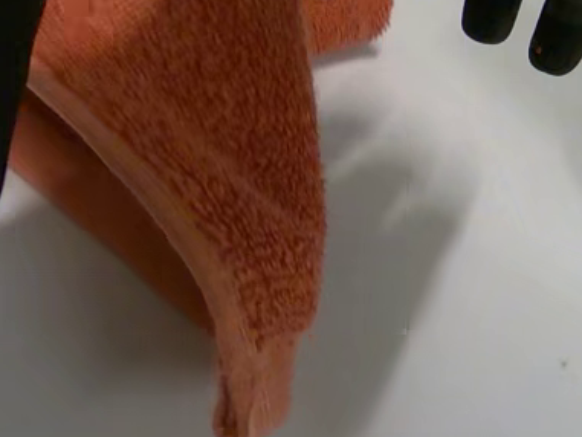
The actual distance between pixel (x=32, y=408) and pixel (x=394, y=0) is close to 28 centimetres.
